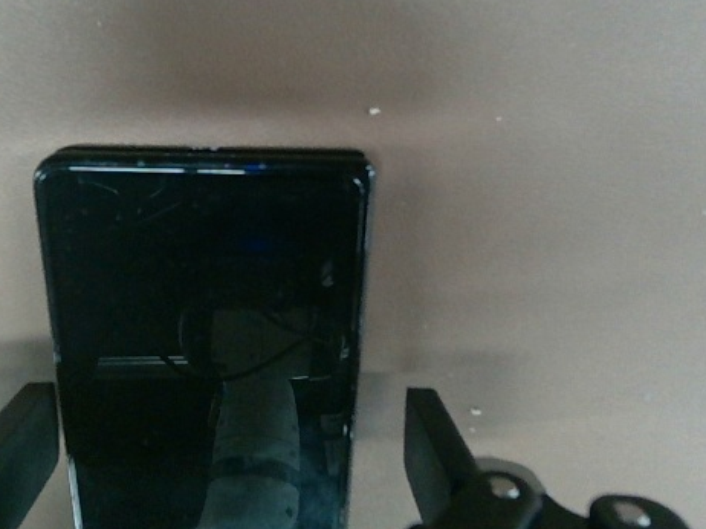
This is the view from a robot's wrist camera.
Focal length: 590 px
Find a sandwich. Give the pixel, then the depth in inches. This photo doesn't show any sandwich.
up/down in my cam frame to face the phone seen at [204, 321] Going by the hand-eye camera, the hand must shift toward the phone seen at [204, 321] up.
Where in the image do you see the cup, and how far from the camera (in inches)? I can't find the cup in this picture.
